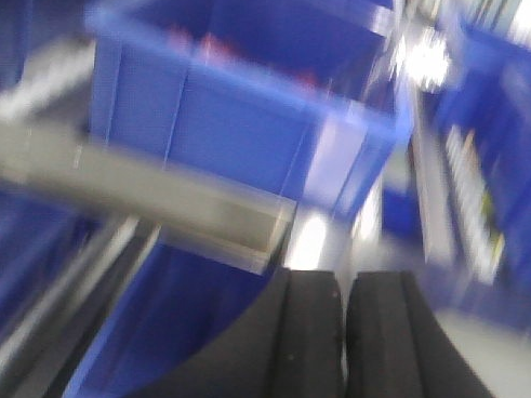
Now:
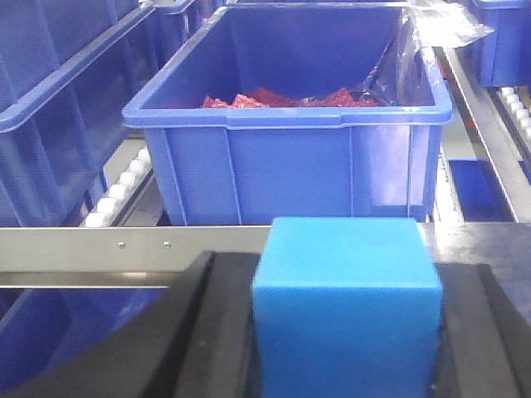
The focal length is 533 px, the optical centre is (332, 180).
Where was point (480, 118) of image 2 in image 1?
[421, 159]
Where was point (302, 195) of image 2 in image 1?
[236, 163]
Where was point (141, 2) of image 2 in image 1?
out of view
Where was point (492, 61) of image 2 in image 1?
[447, 113]
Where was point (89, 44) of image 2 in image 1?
out of view
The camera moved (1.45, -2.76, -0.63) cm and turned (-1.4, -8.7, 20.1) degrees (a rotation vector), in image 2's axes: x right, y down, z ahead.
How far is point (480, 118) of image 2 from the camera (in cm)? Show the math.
In image 1: (421, 159)
Lens distortion: small
With the camera's turn undone = (421, 159) rotated by (1.4, 8.7, -20.1) degrees = (490, 100)
Shift in y = 100 - 118 = -18 px
Pixels from centre = 100 - 180 = -80 px
Depth = (focal length × move down - pixels from centre × move ahead) / shift = (533 × (-2.76) - (-80) × (-0.63)) / (-18) = (-1471.08 - 50.4) / (-18) = -1521.48 / (-18) = 84.5 cm
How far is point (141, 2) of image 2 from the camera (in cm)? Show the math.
In image 1: out of view, so can't triangulate
Estimated depth ≈ 93.4 cm
